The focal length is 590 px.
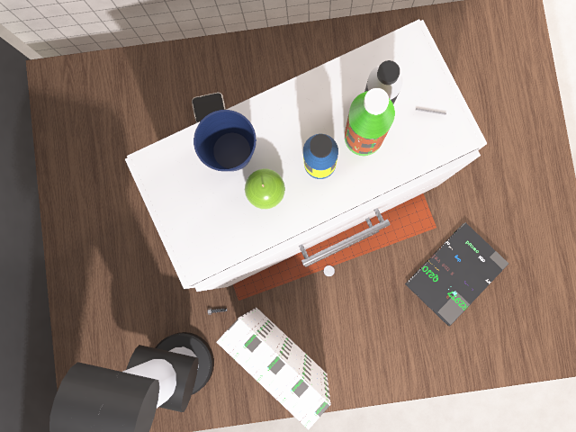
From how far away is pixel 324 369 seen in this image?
48.16 inches

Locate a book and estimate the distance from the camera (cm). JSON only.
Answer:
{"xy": [456, 274], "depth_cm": 121.0}

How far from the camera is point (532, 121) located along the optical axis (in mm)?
1255

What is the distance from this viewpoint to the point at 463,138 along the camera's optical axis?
0.908 meters

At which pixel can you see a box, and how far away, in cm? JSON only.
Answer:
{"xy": [278, 365], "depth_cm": 94.2}

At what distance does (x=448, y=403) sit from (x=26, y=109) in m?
1.464

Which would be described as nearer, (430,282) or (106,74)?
(430,282)

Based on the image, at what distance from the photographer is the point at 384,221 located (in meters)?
0.986

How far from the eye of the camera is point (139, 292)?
4.123 ft

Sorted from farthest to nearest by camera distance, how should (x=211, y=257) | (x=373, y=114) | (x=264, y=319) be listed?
1. (x=264, y=319)
2. (x=211, y=257)
3. (x=373, y=114)

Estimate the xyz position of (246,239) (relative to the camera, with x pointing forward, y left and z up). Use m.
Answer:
(0.908, 0.064, -0.037)

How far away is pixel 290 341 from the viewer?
1.200 meters

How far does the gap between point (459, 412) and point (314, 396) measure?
3.571 ft

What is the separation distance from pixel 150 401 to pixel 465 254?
721mm

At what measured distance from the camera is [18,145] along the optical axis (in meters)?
1.229

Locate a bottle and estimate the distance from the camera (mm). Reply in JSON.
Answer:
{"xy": [369, 121], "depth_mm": 754}

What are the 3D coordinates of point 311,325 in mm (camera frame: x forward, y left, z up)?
(1233, -50, -230)

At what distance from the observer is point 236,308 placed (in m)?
1.244

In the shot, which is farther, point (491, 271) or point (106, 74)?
point (106, 74)

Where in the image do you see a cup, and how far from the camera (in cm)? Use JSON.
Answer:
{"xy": [225, 140], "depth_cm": 92.1}

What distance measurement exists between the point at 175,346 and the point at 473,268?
637 millimetres
